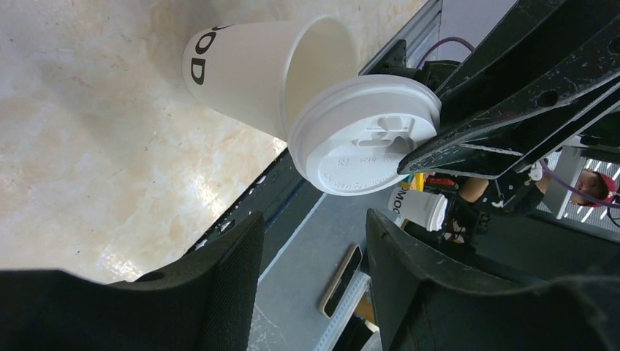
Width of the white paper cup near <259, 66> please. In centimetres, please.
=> about 7.2 cm
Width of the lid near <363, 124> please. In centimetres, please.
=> about 7.6 cm
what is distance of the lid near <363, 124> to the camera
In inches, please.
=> about 6.1 in
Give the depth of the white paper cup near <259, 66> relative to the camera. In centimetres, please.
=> about 18.2 cm
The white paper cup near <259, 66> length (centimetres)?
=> about 12.6 cm
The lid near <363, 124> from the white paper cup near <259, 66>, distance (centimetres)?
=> about 7.3 cm
